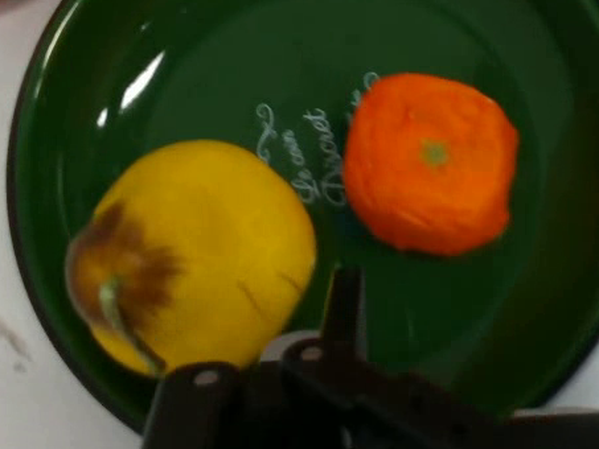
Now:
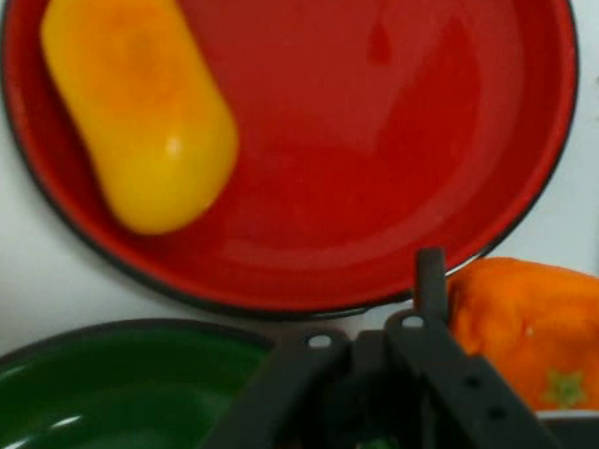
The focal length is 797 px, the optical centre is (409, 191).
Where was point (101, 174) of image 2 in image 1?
out of view
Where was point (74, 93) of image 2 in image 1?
out of view
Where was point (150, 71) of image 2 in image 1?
out of view
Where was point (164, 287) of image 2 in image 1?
out of view
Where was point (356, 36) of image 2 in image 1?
out of view
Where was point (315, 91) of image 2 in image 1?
out of view
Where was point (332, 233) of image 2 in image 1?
out of view
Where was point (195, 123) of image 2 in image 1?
out of view
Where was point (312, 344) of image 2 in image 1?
on the gripper
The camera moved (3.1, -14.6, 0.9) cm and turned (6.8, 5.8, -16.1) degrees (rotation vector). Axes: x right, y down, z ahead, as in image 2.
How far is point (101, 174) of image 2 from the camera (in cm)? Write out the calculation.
In image 1: out of view, so can't triangulate
Depth by eye ≈ 29.5 cm
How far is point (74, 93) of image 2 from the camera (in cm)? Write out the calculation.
In image 1: out of view, so can't triangulate
Depth by eye ≈ 30.4 cm
